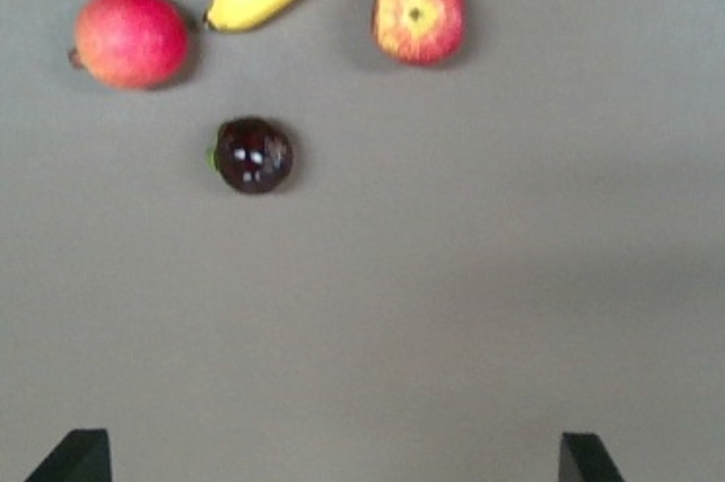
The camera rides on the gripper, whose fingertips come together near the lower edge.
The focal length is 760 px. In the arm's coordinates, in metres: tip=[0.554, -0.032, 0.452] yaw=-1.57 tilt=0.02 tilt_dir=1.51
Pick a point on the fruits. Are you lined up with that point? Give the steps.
Fruits: at (253, 157)
Where the gripper would land: (380, 212)
Offset right in the image ≈ -0.092 m
Offset up in the image ≈ 0.049 m
Image right, in the arm's axes = (cos(yaw), sin(yaw)) = (cos(-1.57), sin(-1.57)) = (0.001, -1.000)
Image up, in the arm's axes = (-sin(yaw), cos(yaw)) = (1.000, 0.001)
Move = offset right × image right + offset up × image up = -0.092 × (0.001, -1.000) + 0.049 × (1.000, 0.001) = (0.049, 0.092) m
New position = tip + move = (0.554, -0.032) + (0.049, 0.092) = (0.603, 0.060) m
Length of the move = √(0.049² + 0.092²) = 0.104 m
Lined up (within 0.02 m)? 0.104 ≥ 0.02, so no
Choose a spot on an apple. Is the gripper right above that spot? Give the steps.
Apple: at (420, 16)
Where the gripper would land: (380, 212)
Offset right in the image ≈ 0.033 m
Offset up in the image ≈ 0.147 m
Image right, in the arm's axes = (cos(yaw), sin(yaw)) = (cos(-1.57), sin(-1.57)) = (0.001, -1.000)
Image up, in the arm's axes = (-sin(yaw), cos(yaw)) = (1.000, 0.001)
Move = offset right × image right + offset up × image up = 0.033 × (0.001, -1.000) + 0.147 × (1.000, 0.001) = (0.147, -0.033) m
New position = tip + move = (0.554, -0.032) + (0.147, -0.033) = (0.701, -0.065) m
Length of the move = √(0.147² + (-0.033)²) = 0.151 m
Lined up (within 0.02 m)? 0.151 ≥ 0.02, so no
